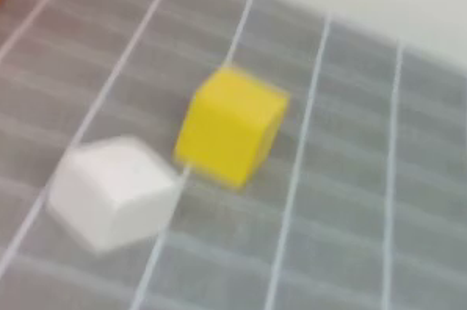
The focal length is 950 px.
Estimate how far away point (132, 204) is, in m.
0.362
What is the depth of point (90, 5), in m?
0.518
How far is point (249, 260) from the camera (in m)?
0.403
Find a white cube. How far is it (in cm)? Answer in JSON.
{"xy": [115, 193], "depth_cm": 35.9}
